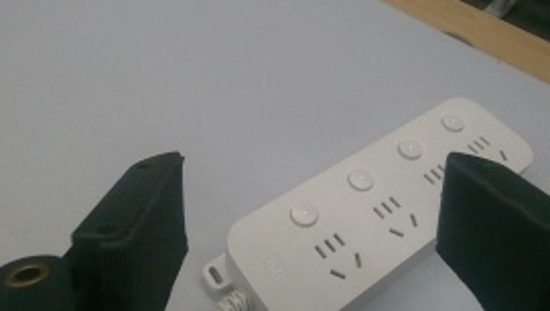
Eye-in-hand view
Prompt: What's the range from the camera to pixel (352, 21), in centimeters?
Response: 38.9 cm

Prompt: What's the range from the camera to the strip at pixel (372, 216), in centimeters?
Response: 23.8 cm

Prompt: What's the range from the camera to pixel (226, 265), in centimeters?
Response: 22.7 cm

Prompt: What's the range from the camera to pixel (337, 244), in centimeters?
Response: 22.6 cm

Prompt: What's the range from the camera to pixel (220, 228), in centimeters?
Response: 26.0 cm

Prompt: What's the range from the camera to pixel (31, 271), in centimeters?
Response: 6.7 cm

